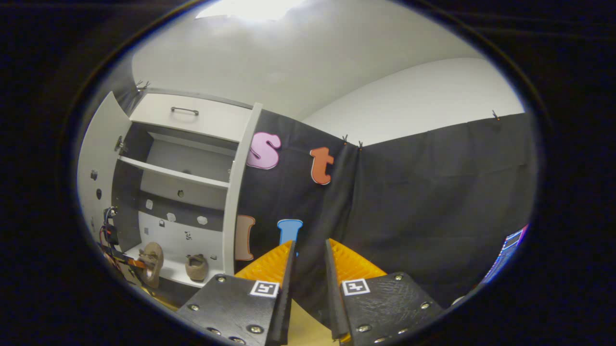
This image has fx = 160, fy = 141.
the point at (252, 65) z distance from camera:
52.1in
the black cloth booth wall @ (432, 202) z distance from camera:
24.3in
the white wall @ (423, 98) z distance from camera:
39.9in
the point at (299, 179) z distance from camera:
36.2in
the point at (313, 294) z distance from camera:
34.6in
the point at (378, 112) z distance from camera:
55.7in
